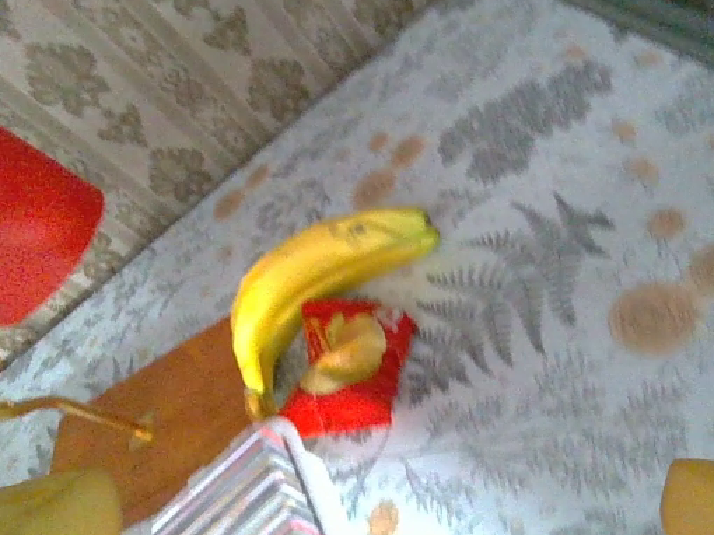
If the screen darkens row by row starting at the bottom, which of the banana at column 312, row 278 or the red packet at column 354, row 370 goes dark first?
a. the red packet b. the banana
a
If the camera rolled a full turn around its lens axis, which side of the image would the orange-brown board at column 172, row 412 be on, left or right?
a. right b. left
b
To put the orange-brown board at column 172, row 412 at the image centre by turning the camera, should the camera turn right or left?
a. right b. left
b
